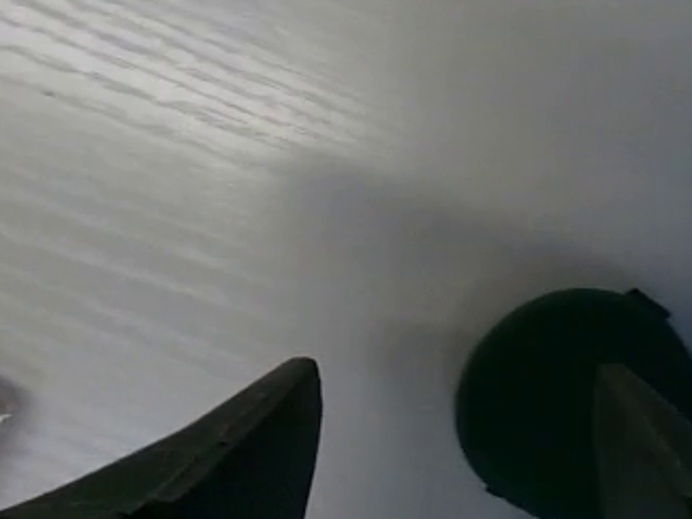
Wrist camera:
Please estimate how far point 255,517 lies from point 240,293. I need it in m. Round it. 0.07 m
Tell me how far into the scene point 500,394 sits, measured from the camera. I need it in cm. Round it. 17 cm
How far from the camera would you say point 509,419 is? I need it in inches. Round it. 7 in
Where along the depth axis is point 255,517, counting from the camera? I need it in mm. 115 mm
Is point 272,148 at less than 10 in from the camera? yes
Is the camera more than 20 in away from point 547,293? no
